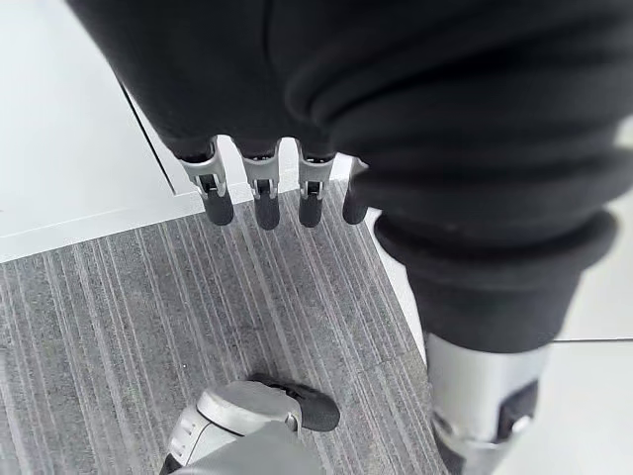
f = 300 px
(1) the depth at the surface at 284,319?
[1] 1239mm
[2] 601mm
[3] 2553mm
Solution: 2
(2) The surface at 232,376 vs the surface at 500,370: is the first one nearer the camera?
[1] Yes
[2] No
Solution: 2
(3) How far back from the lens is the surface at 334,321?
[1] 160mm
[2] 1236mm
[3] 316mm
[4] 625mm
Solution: 4
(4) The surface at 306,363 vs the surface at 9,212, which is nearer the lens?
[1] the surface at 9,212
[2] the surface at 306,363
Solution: 1
